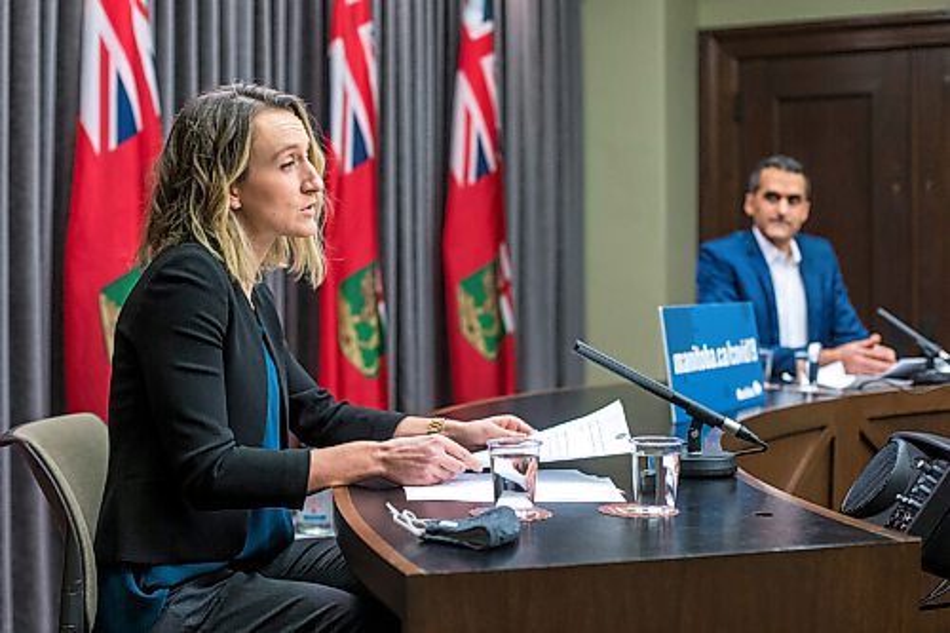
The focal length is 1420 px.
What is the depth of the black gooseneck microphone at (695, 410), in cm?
205.7
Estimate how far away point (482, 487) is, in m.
1.908
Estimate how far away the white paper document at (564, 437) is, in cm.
233.8
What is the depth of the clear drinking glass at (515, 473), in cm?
173.4
